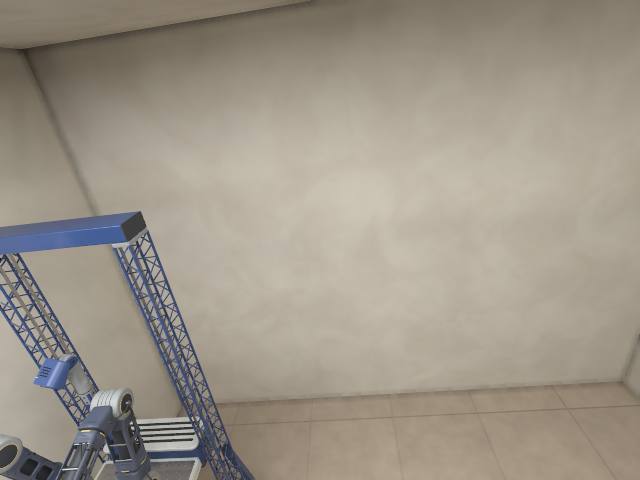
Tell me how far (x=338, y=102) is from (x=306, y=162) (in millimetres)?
353

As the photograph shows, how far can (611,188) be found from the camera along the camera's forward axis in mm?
1871

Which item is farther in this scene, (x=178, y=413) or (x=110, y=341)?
(x=178, y=413)

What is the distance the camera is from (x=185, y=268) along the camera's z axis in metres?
2.218

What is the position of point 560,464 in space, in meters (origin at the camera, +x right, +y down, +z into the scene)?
(1.456, 1.359, 2.054)

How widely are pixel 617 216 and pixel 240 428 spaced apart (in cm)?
284.0

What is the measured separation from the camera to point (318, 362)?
2536mm

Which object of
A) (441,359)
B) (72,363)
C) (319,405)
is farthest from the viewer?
(319,405)

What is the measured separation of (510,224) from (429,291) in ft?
2.064

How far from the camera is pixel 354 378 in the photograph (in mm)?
2593

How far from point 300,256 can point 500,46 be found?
4.950 ft

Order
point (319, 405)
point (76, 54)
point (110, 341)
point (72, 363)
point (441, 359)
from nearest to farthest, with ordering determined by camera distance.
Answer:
1. point (72, 363)
2. point (76, 54)
3. point (110, 341)
4. point (441, 359)
5. point (319, 405)

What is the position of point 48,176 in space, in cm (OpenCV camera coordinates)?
(-141.5, -33.1, 176.8)

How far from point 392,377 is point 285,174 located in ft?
5.664

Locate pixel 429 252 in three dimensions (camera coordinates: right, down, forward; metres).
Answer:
(0.675, 0.077, 2.092)

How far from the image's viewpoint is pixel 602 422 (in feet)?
7.361

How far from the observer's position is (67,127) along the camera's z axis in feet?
6.067

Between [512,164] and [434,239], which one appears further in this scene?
[434,239]

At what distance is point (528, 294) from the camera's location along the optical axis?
219.6 cm

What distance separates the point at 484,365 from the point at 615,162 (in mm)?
1536

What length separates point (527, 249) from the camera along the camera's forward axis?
80.91 inches

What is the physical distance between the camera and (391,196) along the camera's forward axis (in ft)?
6.379

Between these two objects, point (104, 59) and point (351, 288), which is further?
point (351, 288)
